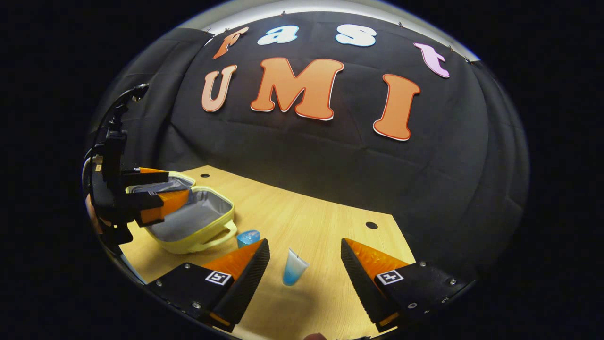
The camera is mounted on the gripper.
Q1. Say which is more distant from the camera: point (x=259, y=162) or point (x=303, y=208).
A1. Point (x=259, y=162)

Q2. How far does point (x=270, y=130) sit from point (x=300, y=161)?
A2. 7.8in

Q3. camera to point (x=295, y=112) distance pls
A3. 21.7in

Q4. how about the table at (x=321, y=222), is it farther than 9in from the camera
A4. Yep

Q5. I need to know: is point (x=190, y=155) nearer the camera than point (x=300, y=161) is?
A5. Nope

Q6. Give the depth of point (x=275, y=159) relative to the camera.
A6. 26.1in

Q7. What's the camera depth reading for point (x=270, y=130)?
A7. 24.0in

